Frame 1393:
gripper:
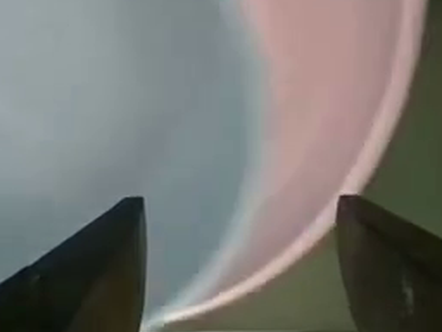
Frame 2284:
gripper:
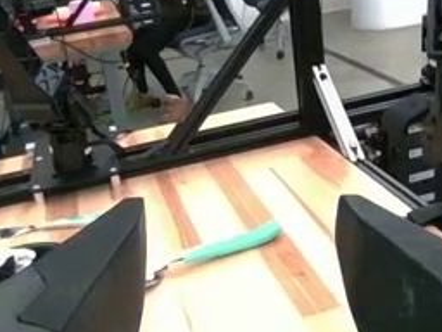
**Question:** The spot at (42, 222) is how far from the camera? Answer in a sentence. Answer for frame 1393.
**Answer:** I'd say 21.9 cm.

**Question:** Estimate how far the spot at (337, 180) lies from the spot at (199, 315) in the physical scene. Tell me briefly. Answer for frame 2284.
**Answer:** About 28.7 cm, straight-line.

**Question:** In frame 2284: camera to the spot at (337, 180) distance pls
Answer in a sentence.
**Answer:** I'd say 71.5 cm.

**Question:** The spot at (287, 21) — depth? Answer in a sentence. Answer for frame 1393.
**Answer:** Its depth is about 16.2 cm.

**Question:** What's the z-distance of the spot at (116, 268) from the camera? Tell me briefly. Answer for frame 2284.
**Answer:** 8.0 cm or so.

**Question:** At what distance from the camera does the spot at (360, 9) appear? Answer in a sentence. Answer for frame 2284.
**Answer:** Its depth is about 473.9 cm.

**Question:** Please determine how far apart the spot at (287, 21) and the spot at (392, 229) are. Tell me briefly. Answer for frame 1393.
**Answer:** Roughly 8.9 cm.

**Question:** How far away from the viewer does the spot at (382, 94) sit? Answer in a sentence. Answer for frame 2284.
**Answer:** I'd estimate 90.6 cm.

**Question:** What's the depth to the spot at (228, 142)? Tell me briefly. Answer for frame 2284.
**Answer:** Estimated at 82.6 cm.

